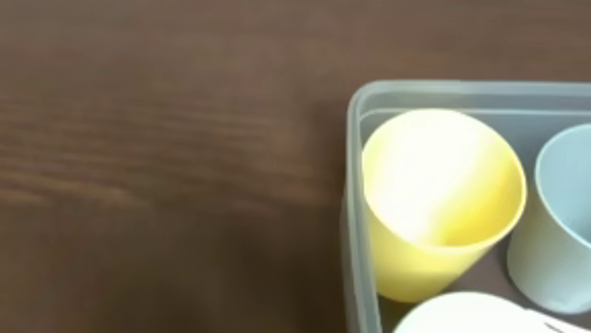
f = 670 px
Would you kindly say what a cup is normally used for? It is normally used for holding drinks.
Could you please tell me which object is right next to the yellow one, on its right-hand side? The pale grey-blue cup
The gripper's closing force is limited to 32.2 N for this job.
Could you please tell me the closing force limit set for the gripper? 32.2 N
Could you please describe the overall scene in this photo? A translucent plastic bin sits on a dark brown wood-grain surface, partly cut off by the edge of the photo. Inside it are a yellow cup, a pale grey-blue cup and a white item that is only partly in view.
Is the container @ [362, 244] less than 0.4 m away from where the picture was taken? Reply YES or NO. YES.
